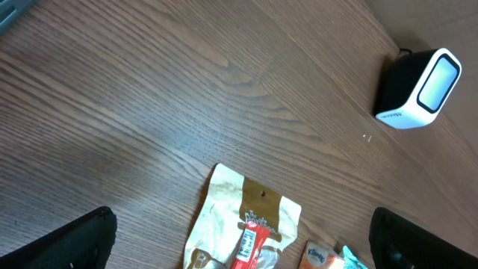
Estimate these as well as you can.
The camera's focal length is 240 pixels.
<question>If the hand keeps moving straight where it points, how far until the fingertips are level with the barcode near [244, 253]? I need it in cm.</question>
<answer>11.2 cm</answer>
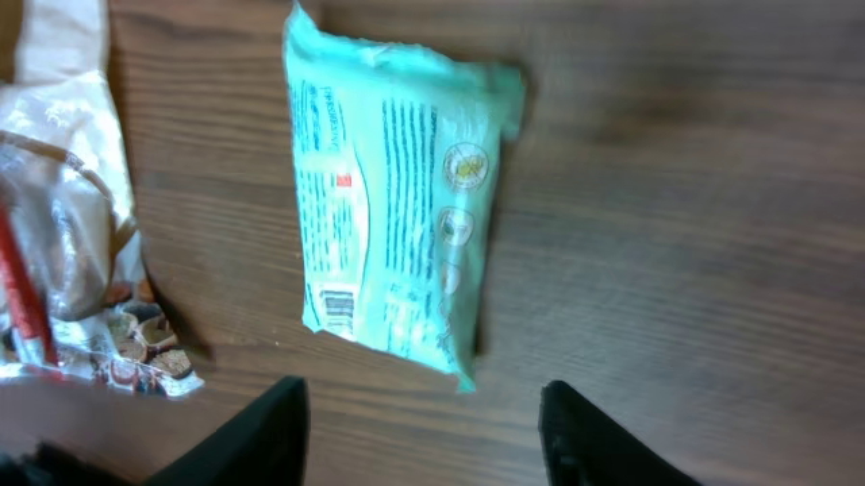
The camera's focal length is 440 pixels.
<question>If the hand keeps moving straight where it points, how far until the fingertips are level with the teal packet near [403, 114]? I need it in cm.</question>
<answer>5.1 cm</answer>
